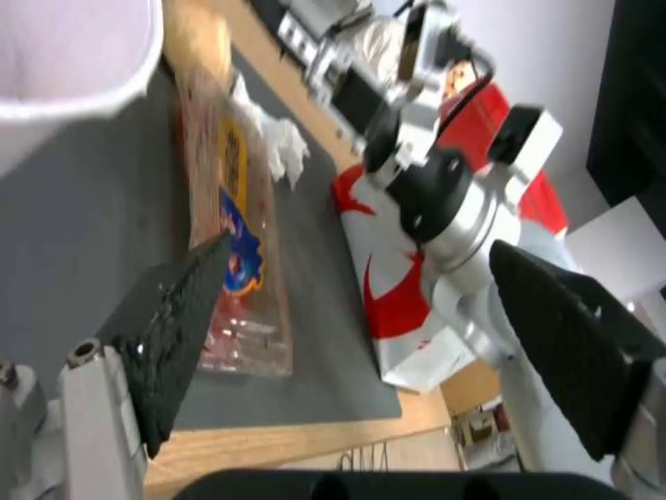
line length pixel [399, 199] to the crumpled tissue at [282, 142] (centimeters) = 21
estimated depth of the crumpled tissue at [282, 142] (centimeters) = 42
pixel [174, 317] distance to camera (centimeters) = 9
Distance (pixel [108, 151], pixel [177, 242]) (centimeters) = 6
